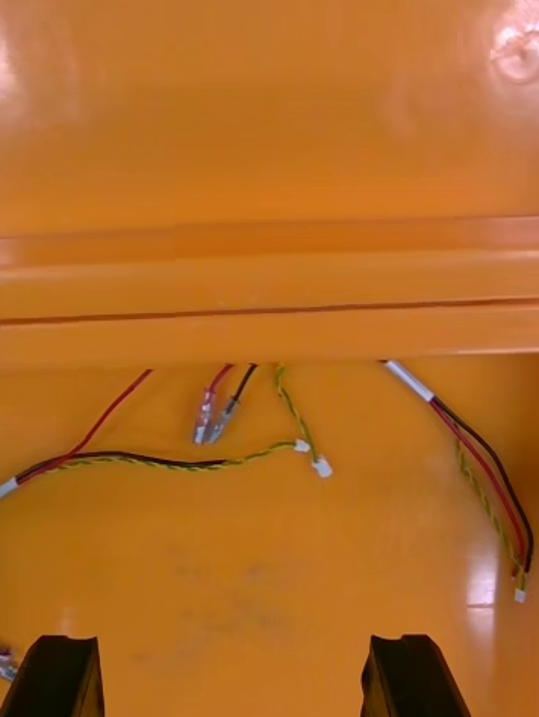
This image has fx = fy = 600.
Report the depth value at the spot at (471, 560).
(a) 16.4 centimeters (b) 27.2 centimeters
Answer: (b) 27.2 centimeters
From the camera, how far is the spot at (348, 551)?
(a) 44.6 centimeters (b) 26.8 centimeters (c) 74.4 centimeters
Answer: (b) 26.8 centimeters
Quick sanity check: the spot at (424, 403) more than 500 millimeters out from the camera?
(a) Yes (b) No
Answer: (b) No
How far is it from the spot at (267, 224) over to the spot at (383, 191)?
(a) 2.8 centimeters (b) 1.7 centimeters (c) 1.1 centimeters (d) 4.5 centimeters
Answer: (d) 4.5 centimeters
